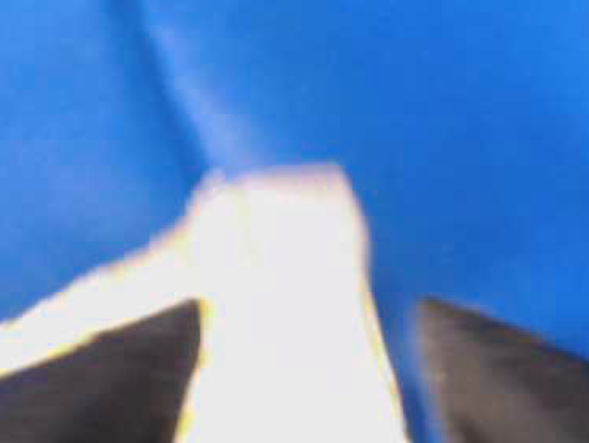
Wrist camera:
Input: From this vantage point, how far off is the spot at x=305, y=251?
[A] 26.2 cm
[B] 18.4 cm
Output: A
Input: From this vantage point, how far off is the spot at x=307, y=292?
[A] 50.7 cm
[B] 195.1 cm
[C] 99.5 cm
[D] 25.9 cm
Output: D
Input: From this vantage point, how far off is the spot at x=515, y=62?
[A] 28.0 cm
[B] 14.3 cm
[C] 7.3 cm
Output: A
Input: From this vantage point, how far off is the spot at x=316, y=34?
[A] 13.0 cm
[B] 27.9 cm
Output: B
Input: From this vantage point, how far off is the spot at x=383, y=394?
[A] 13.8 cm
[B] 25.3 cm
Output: B
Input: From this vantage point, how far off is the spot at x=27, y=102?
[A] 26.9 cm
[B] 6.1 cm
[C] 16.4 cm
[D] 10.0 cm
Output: A
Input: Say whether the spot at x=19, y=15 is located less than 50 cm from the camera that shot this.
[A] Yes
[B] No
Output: A
